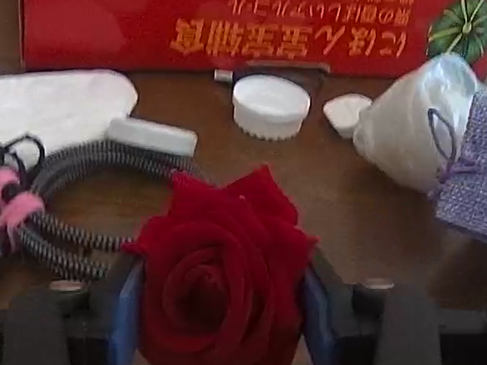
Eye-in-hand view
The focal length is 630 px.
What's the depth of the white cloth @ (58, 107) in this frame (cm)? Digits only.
29.9
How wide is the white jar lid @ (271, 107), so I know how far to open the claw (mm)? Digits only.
40
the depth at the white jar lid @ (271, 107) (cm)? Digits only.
32.4
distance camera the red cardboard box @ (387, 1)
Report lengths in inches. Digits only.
14.9
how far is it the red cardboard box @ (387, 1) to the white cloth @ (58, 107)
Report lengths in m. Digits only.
0.211
